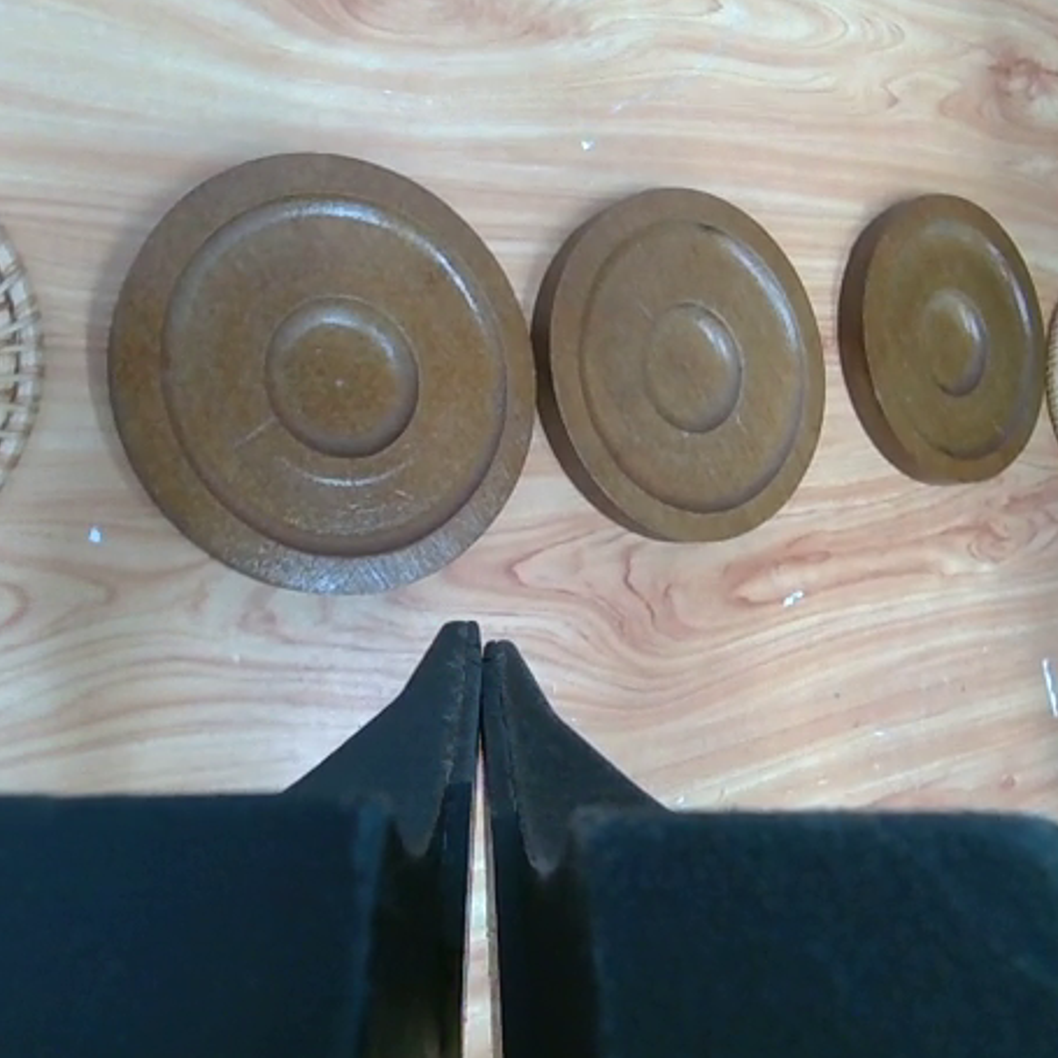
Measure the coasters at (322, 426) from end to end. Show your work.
Actual size ≈ 10.7 cm
Endpoints: (322, 156), (322, 591)
Apparent size = 591 − 156 = 435 px
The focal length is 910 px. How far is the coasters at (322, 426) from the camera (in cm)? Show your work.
Distance = focal length × actual size ÷ apparent size = 910 × 10.7 ÷ 435 = 22.4 cm
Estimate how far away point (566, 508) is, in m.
0.269
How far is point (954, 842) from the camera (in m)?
0.034
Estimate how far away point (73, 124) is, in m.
0.208
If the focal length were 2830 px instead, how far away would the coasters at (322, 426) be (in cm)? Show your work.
Distance = focal length × actual size ÷ apparent size = 2830 × 10.7 ÷ 435 = 69.6 cm
